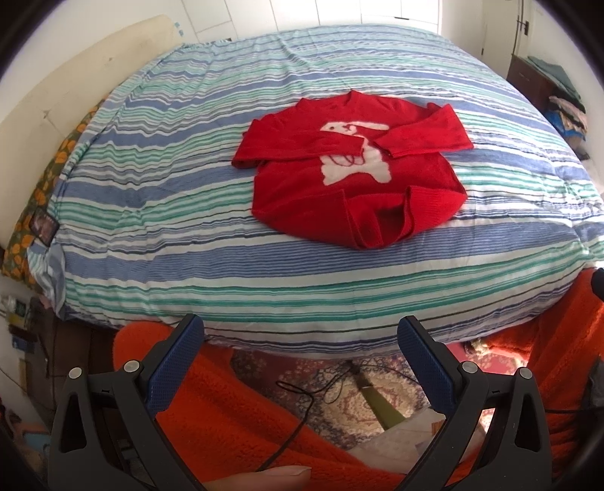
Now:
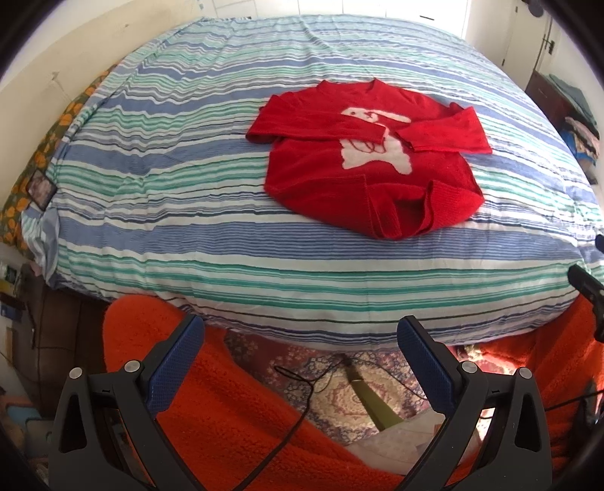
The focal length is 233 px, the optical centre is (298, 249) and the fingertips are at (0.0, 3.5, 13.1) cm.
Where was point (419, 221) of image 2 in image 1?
[400, 227]
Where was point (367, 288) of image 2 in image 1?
[353, 298]
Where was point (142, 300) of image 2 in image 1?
[147, 326]
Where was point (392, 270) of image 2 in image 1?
[377, 278]
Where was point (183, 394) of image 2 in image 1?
[188, 408]
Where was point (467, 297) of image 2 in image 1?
[455, 295]
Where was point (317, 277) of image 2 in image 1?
[305, 292]
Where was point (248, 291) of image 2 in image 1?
[243, 310]
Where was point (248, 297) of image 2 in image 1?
[244, 316]
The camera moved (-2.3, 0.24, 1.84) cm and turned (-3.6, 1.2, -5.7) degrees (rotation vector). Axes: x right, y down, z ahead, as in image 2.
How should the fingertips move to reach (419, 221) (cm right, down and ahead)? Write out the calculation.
In image 1: (400, 227)
Lens distortion: too large to triangulate
Estimated depth ~ 26.5 cm
Right of the camera ~ 15.4 cm
Down from the camera ~ -3.6 cm
From the fingertips = (right, down, depth) - fingertips = (15.4, -3.6, 26.5) - (0.0, 3.5, 13.1) = (15.4, -7.1, 13.4) cm
Between the fingers? no
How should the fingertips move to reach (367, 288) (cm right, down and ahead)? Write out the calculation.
In image 1: (353, 298)
Lens distortion: small
Corrected for the turn = (353, 298) rotated by (3.6, -1.2, 5.7) degrees = (343, 288)
Shift in x = 343 - 367 = -24 px
Pixels from centre = 343 - 298 = 45 px
Depth = (focal length * move right - pixels from centre * move ahead) / shift = (233 * (-2.3) - 45 * 1.84) / (-24) = (-535.9 - 82.8) / (-24) = -618.7 / (-24) = 25.8 cm
Right of the camera ~ 7.9 cm
Down from the camera ~ 4.5 cm
From the fingertips = (right, down, depth) - fingertips = (7.9, 4.5, 25.8) - (0.0, 3.5, 13.1) = (7.9, 1.0, 12.7) cm
Between the fingers? no
